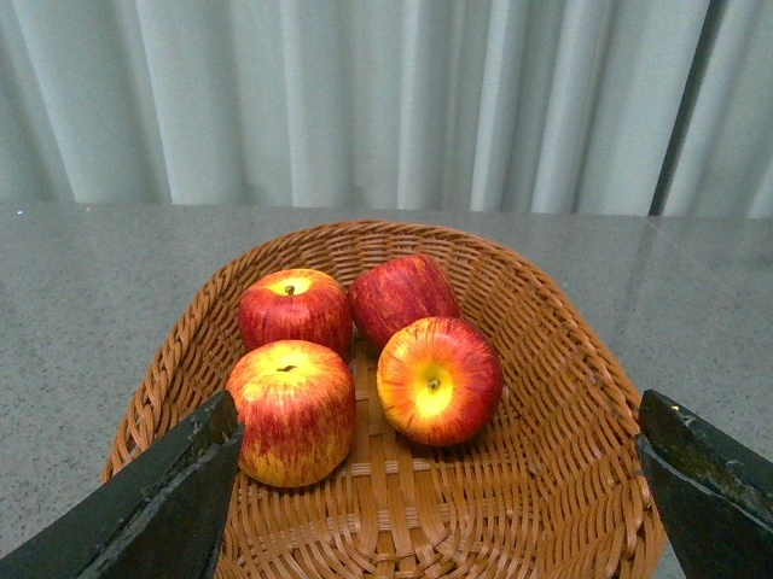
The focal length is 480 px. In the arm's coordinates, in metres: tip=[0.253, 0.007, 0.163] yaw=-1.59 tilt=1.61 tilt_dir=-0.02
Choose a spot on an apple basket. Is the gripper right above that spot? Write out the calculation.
Apple basket: at (544, 497)
Going straight down, the gripper lands: below the picture
Gap right in the picture ≈ 0.074 m
Gap up in the picture ≈ 0.087 m
Picture right, in the arm's axes = (cos(yaw), sin(yaw)) = (cos(-1.59), sin(-1.59)) = (-0.019, -1.000)
Picture up, in the arm's axes = (-sin(yaw), cos(yaw)) = (1.000, -0.019)
Move = gap right × picture right + gap up × picture up = 0.074 × (-0.019, -1.000) + 0.087 × (1.000, -0.019) = (0.086, -0.076) m
New position = tip + move = (0.253, 0.007) + (0.086, -0.076) = (0.339, -0.069) m
Length of the move = √(0.086² + (-0.076)²) = 0.115 m
Lined up (within 0.02 m)? 0.115 ≥ 0.02, so no
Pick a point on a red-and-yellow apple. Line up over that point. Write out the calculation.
Red-and-yellow apple: at (294, 304)
Going straight down, the gripper lands: below the picture
Gap right in the picture ≈ -0.061 m
Gap up in the picture ≈ 0.173 m
Picture right, in the arm's axes = (cos(yaw), sin(yaw)) = (cos(-1.59), sin(-1.59)) = (-0.019, -1.000)
Picture up, in the arm's axes = (-sin(yaw), cos(yaw)) = (1.000, -0.019)
Move = gap right × picture right + gap up × picture up = -0.061 × (-0.019, -1.000) + 0.173 × (1.000, -0.019) = (0.174, 0.058) m
New position = tip + move = (0.253, 0.007) + (0.174, 0.058) = (0.427, 0.065) m
Length of the move = √(0.174² + 0.058²) = 0.183 m
Lined up before the move (within 0.02 m)? 0.183 ≥ 0.02, so no
